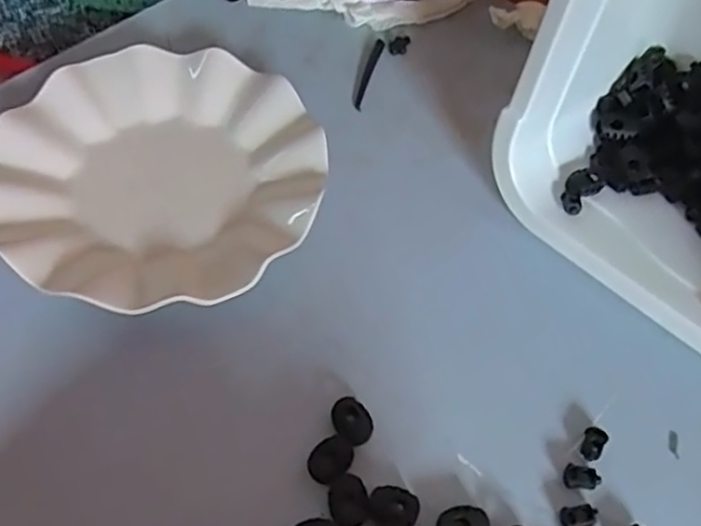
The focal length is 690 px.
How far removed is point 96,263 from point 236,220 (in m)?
0.078

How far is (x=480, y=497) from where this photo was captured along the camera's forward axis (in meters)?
0.304

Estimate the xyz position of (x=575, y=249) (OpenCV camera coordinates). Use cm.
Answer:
(12.1, -0.7, 37.1)

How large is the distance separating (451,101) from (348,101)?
0.067 metres

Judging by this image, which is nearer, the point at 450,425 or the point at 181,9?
the point at 450,425

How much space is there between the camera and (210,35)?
46.8 centimetres

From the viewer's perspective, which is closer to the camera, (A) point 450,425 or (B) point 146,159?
(A) point 450,425

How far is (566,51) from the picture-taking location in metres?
0.346

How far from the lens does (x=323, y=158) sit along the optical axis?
391 mm

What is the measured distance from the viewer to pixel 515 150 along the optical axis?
1.217 ft

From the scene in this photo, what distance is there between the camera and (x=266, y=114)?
0.417m

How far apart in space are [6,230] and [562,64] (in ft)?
0.977

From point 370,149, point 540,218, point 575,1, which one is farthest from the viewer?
point 370,149

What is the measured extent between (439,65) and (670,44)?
0.144m

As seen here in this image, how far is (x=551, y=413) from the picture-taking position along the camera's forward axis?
13.02 inches

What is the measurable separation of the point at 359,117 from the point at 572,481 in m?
0.252

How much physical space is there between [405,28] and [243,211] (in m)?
0.198

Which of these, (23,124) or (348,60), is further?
(348,60)

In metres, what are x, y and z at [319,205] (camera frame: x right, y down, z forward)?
(-0.016, -0.031, 0.370)

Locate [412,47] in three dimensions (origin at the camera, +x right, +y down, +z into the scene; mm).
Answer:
(43, -150, 483)

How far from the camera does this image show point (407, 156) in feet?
1.340

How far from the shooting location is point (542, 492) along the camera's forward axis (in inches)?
12.16

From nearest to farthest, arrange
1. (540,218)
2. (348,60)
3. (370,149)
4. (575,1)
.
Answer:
(575,1), (540,218), (370,149), (348,60)
